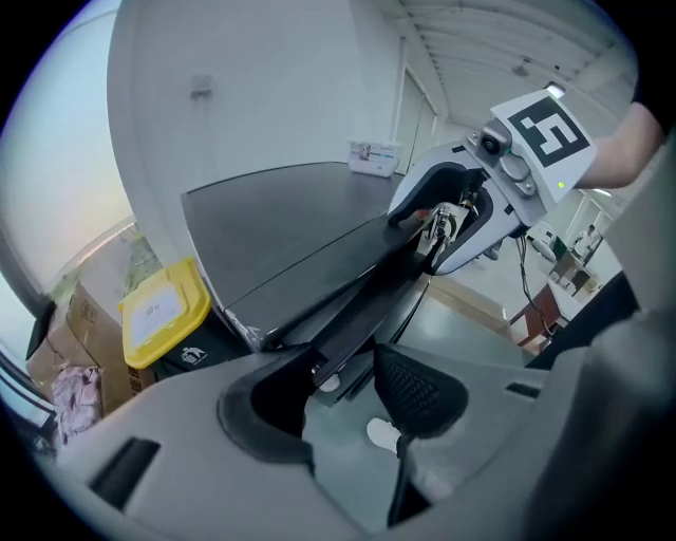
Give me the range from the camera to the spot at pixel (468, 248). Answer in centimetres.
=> ~12.0 centimetres
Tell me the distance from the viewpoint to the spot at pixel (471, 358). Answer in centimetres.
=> ~90.3 centimetres
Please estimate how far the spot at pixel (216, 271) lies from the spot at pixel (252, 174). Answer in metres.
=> ~0.433 metres
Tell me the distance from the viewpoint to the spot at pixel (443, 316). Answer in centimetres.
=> ~121.4 centimetres
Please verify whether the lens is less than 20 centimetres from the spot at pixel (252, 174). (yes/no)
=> no
